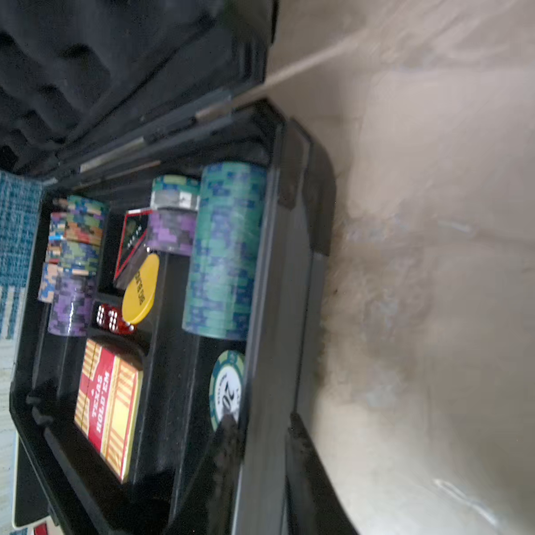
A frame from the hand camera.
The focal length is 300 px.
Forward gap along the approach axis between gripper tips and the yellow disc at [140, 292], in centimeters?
12.6

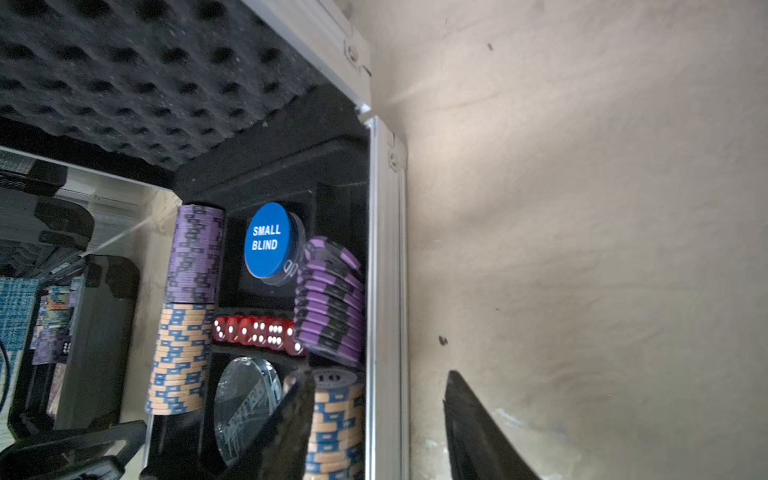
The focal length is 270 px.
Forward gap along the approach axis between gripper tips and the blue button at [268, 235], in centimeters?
9.4

